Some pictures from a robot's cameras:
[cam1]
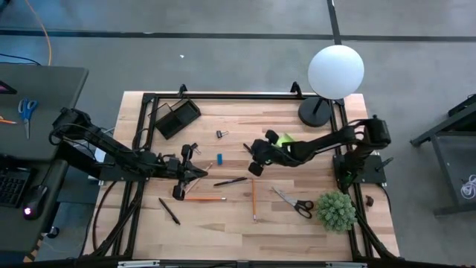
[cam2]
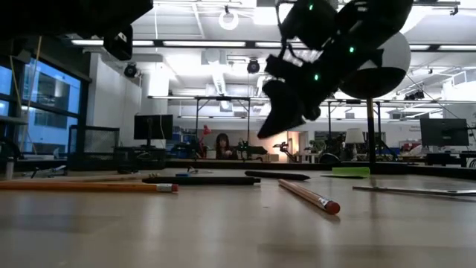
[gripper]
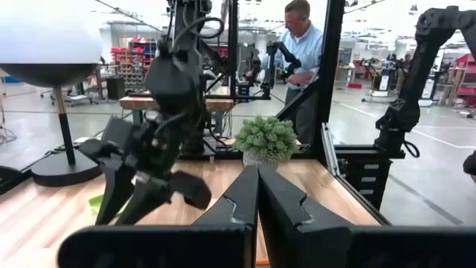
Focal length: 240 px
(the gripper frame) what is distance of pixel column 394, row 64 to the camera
15.3 feet
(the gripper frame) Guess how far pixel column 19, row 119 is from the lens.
12.9 feet
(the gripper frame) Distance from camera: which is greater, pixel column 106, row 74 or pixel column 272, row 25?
pixel column 106, row 74
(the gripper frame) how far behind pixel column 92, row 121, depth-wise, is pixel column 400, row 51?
2.2 feet
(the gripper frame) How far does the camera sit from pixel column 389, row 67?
15.4 feet
